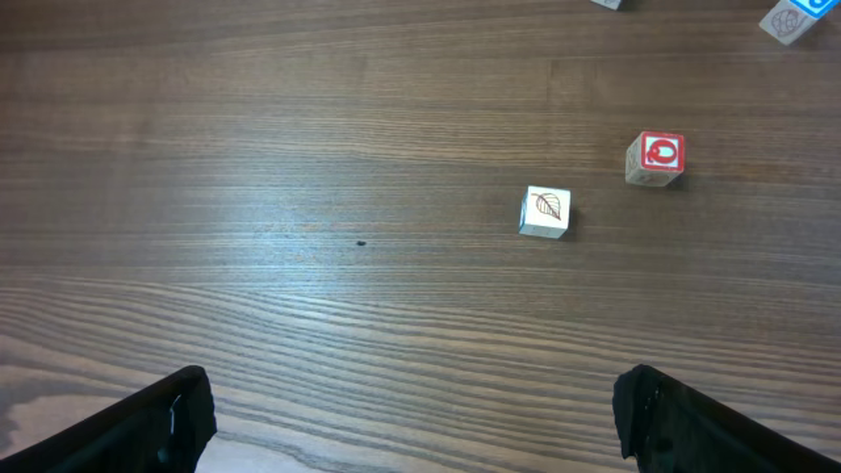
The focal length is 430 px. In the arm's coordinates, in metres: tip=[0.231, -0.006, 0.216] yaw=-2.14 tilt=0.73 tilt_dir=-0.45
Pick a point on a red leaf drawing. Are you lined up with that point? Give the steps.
Red leaf drawing: pixel (547, 202)
Going straight down, the gripper lands at: (452, 364)
Offset right in the image ≈ 0.070 m
Offset up in the image ≈ 0.112 m
Image right, in the arm's axes = (cos(yaw), sin(yaw)) = (cos(-2.14), sin(-2.14)) = (-0.539, -0.842)
Image up, in the arm's axes = (-sin(yaw), cos(yaw)) = (0.842, -0.539)
Move = offset right * image right + offset up * image up = 0.070 * (-0.539, -0.842) + 0.112 * (0.842, -0.539) = (0.057, -0.119) m
Goal = tip + move = (0.231, -0.006) + (0.057, -0.119) = (0.288, -0.125) m
Distance to move = sqrt(0.057^2 + (-0.119)^2) = 0.132 m
Lined up (within 0.02 m)? 0.132 >= 0.02, so no
